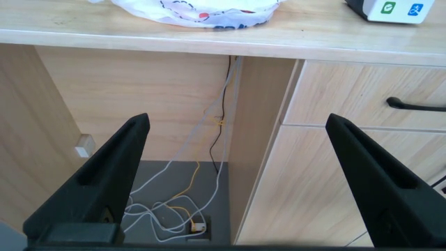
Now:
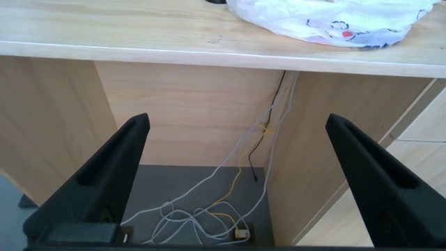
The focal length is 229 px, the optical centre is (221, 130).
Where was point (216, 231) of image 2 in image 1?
[171, 224]
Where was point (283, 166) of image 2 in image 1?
[234, 159]
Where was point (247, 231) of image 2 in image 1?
[203, 224]
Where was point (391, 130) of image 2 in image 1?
[280, 115]
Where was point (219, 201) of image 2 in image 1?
[179, 195]
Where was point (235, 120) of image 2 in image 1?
[190, 114]
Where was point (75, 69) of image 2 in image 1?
[11, 61]
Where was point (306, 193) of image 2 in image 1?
[243, 184]
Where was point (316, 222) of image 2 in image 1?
[247, 213]
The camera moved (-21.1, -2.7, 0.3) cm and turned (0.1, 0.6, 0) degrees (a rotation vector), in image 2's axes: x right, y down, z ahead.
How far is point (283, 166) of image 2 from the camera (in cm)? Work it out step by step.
Match in image 1: (234, 159)
Lens distortion: small
Corrected for the turn = (234, 159) rotated by (-0.1, -0.6, 0) degrees = (232, 159)
Disparity in x = 232 - 283 = -51 px
Pixels from centre = 232 - 221 = 11 px
Depth = (focal length × move right - pixels from centre × move ahead) / disparity = (229 × (-21.1) - 11 × 0.3) / (-51) = (-4831.9 - 3.3) / (-51) = -4835.2 / (-51) = 94.8 cm
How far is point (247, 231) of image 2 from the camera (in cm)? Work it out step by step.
Match in image 1: (203, 224)
Lens distortion: small
Corrected for the turn = (203, 224) rotated by (-0.1, -0.6, 0) degrees = (201, 225)
Disparity in x = 201 - 247 = -46 px
Pixels from centre = 201 - 221 = -20 px
Depth = (focal length × move right - pixels from centre × move ahead) / disparity = (229 × (-21.1) - (-20) × 0.3) / (-46) = (-4831.9 - (-6)) / (-46) = -4825.9 / (-46) = 104.9 cm
